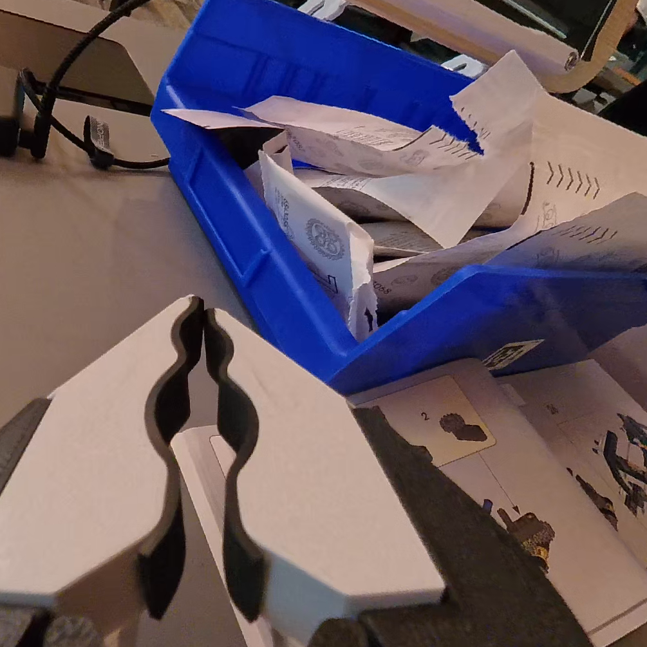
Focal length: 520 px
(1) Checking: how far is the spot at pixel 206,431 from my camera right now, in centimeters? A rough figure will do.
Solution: I'd say 20 centimeters.
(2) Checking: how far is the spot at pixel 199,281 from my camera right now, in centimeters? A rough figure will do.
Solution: I'd say 27 centimeters.
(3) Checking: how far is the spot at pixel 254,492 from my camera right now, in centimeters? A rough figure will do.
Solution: I'd say 8 centimeters.
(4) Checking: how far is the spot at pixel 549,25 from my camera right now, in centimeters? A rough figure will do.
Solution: I'd say 41 centimeters.
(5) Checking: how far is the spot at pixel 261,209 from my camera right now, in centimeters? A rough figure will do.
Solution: I'd say 24 centimeters.
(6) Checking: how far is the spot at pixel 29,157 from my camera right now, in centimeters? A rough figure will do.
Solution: I'd say 26 centimeters.
